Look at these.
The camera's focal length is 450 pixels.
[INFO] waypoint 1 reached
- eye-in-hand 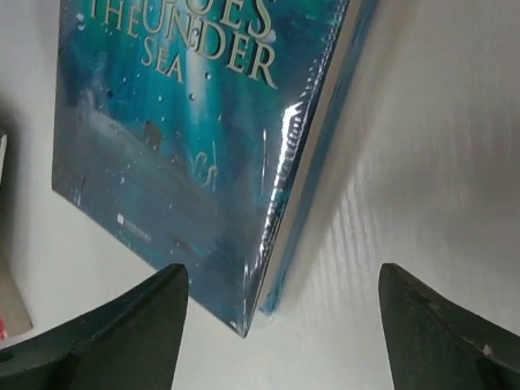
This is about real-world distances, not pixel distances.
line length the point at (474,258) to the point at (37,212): 30.4 centimeters
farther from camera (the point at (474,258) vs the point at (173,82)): the point at (173,82)
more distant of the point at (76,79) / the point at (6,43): the point at (6,43)
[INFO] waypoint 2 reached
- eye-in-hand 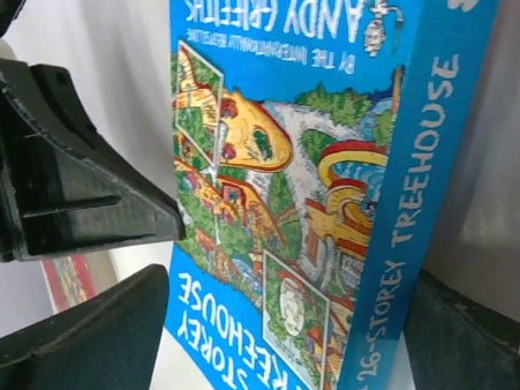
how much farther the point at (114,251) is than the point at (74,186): 14.8 centimeters
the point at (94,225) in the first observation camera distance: 29.7 centimeters
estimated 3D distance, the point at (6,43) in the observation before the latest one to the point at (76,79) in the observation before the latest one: 12.7 centimeters
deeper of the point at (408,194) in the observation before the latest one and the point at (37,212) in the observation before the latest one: the point at (37,212) in the observation before the latest one
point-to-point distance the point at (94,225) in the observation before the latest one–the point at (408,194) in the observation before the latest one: 21.1 centimeters
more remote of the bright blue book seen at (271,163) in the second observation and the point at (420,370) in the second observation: the bright blue book seen at (271,163) in the second observation
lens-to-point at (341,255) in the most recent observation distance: 12.3 centimeters
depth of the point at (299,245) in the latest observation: 14.0 centimeters
